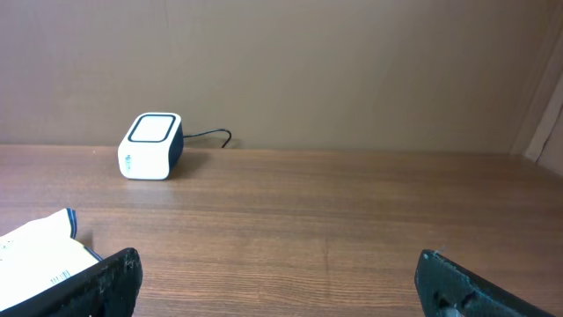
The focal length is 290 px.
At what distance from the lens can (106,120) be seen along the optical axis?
2.052 ft

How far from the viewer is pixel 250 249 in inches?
13.94

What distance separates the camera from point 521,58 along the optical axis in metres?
0.56

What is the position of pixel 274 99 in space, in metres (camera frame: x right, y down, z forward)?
(-0.010, -0.122, 0.598)

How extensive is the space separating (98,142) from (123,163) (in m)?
0.22

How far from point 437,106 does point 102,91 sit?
709mm

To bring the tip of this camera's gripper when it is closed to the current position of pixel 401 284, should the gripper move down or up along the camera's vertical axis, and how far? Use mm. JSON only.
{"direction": "down", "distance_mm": 104}

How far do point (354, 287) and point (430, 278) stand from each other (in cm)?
24.6

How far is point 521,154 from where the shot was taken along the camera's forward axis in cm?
63.4

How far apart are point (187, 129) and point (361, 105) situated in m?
0.38

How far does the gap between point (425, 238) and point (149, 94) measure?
57.1 cm

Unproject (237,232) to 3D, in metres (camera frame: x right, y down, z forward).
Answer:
(-0.056, 0.101, 0.383)

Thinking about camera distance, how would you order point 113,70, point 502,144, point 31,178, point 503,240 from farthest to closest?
point 502,144
point 113,70
point 31,178
point 503,240

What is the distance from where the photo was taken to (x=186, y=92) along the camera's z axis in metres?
0.60

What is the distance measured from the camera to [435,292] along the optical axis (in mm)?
83

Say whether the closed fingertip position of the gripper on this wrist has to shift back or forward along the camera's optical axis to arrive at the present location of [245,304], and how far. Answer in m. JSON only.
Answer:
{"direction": "forward", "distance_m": 0.190}

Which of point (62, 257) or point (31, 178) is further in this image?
point (31, 178)

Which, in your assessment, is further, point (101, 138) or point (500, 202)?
point (101, 138)

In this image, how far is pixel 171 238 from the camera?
1.214ft

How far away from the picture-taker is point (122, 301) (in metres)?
0.08

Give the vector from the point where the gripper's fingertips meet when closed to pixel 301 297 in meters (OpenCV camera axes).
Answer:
(0.023, 0.109, 0.199)

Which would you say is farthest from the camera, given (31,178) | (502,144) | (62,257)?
(502,144)

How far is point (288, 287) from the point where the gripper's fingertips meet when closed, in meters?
0.23

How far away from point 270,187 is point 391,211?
195 mm

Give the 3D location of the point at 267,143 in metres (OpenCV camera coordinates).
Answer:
(-0.025, -0.030, 0.641)

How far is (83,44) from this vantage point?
56.1 cm

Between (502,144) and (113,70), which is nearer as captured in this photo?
(113,70)
